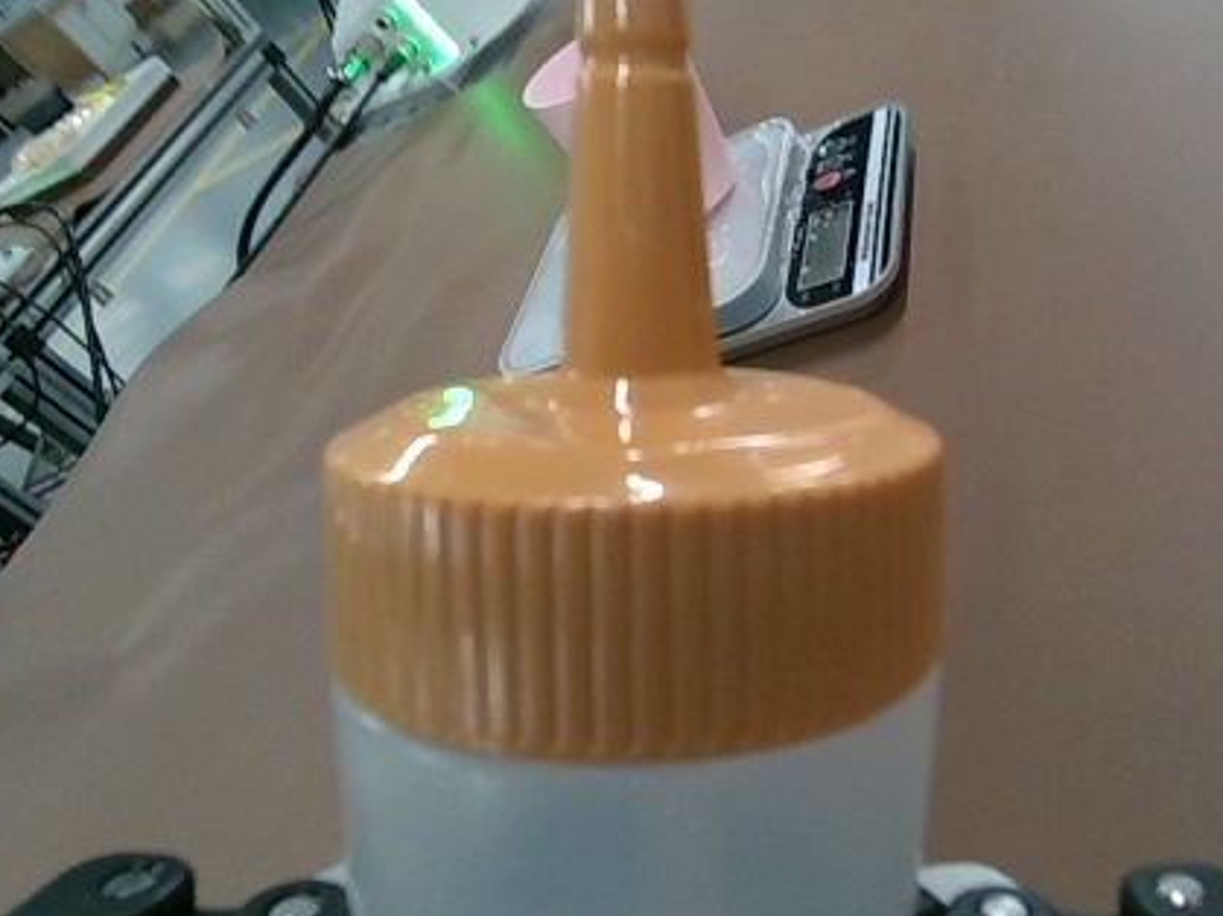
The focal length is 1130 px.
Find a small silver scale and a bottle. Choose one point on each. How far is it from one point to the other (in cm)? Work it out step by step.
Small silver scale: pixel (807, 237), depth ≈ 50.2 cm
Bottle: pixel (637, 573), depth ≈ 7.4 cm
Difference in the image plane ≈ 8.6 cm
Depth difference = 50.2 - 7.4 = 42.8 cm
Total distance = √(difference in the image plane² + depth difference²) = √(8.6² + 42.8²) = 43.7 cm
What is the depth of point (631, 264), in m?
0.10
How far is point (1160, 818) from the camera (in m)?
0.28
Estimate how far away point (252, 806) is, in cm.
46.0
